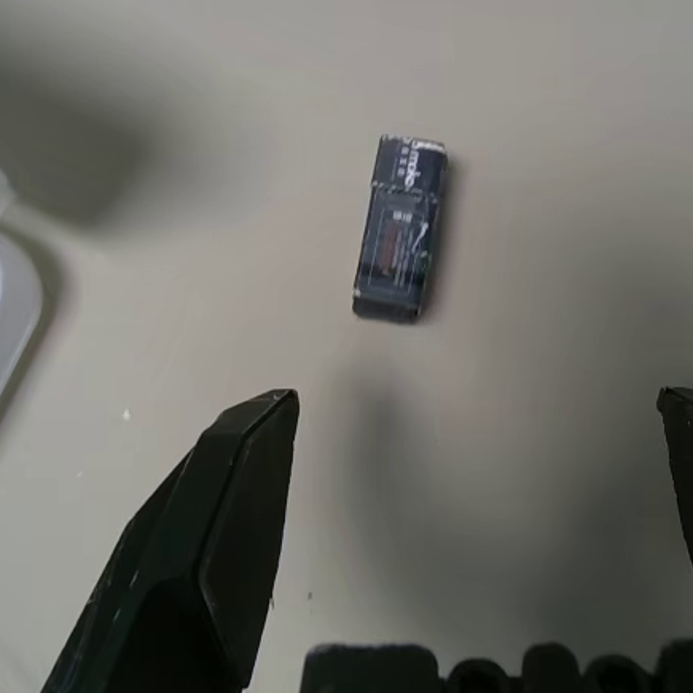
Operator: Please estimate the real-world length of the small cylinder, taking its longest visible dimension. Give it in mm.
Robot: 43 mm
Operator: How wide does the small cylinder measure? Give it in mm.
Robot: 17 mm
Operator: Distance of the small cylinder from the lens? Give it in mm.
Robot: 148 mm
